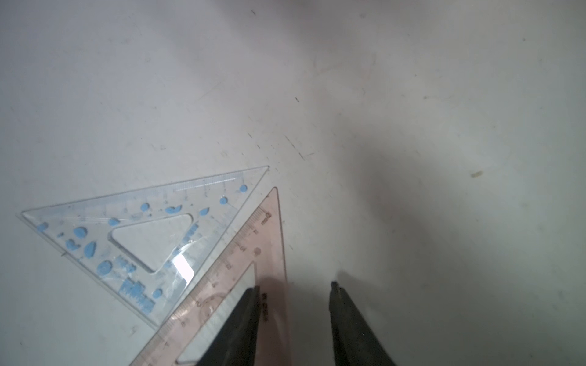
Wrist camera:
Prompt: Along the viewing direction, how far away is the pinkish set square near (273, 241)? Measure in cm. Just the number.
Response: 10.3

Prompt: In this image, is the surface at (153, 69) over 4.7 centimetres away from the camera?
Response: Yes.

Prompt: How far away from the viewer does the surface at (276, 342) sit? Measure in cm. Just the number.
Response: 9.5

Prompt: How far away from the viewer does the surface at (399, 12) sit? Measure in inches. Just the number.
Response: 5.1

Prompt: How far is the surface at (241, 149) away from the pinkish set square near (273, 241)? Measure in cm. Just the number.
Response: 4.8

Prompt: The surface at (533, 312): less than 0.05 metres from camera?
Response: No.

